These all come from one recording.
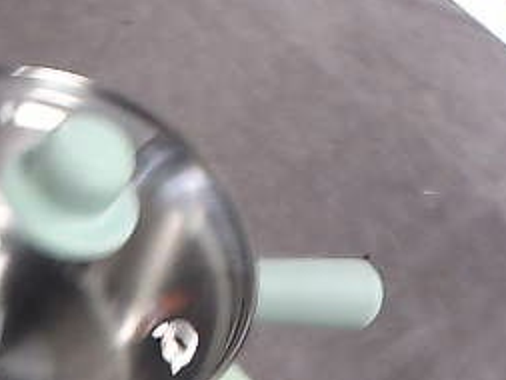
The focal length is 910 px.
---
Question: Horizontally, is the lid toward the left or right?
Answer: left

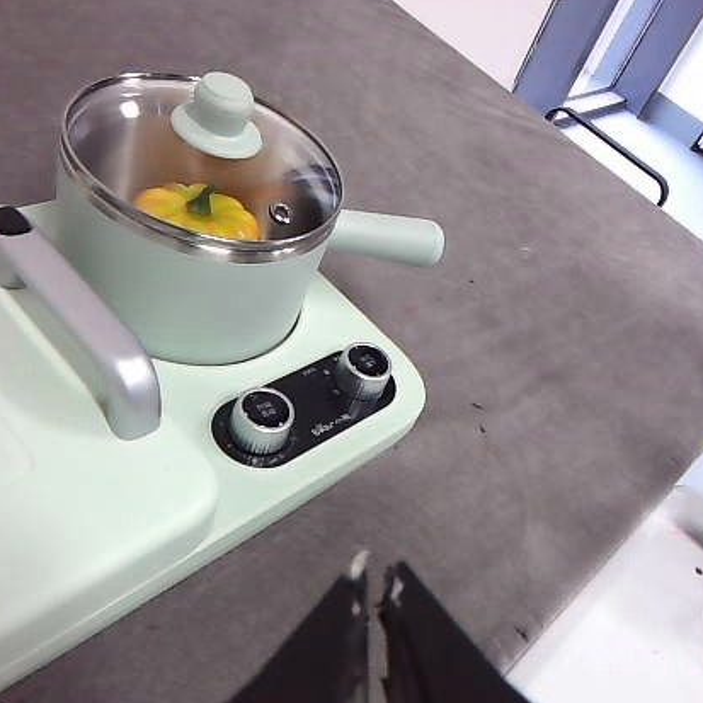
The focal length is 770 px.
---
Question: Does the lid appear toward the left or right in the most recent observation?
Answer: left

